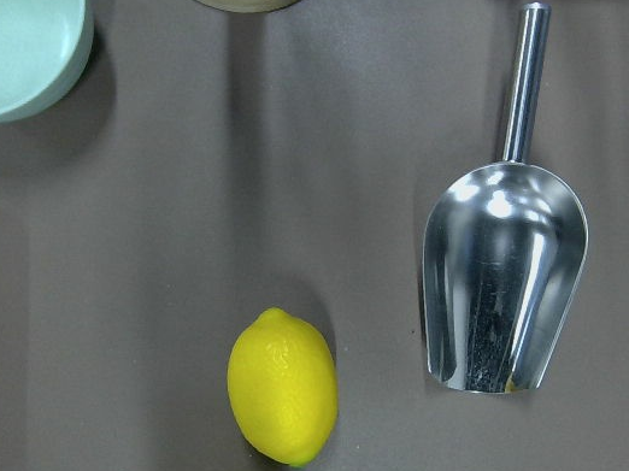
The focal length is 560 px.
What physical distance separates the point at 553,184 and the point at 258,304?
0.199 m

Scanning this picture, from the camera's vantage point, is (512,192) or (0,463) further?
(0,463)

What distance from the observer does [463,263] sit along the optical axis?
0.339 meters

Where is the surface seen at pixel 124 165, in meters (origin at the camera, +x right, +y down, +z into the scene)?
(-0.129, -0.047, 0.385)

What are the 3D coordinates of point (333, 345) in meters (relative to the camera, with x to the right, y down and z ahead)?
(0.012, 0.073, 0.367)

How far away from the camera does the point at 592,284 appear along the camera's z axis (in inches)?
14.23

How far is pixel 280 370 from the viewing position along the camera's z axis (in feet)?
1.014

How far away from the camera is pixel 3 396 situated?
1.227 ft

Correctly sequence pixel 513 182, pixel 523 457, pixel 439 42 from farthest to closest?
pixel 439 42 > pixel 523 457 > pixel 513 182

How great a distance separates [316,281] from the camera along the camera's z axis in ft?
1.217

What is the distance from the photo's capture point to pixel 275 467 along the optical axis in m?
0.361

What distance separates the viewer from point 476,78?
1.240 feet

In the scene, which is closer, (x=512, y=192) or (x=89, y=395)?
(x=512, y=192)

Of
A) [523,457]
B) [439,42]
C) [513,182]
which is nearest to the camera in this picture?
[513,182]

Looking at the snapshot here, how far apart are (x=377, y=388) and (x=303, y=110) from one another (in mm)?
193

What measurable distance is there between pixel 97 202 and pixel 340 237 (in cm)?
16.7

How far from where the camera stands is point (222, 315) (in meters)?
0.372

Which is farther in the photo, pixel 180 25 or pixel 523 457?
pixel 180 25

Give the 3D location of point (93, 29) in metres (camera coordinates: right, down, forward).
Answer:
(-0.141, -0.131, 0.364)

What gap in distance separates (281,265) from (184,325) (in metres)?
0.076

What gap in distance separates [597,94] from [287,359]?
27.1 centimetres

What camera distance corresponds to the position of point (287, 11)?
389 mm

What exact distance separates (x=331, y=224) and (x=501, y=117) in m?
0.136
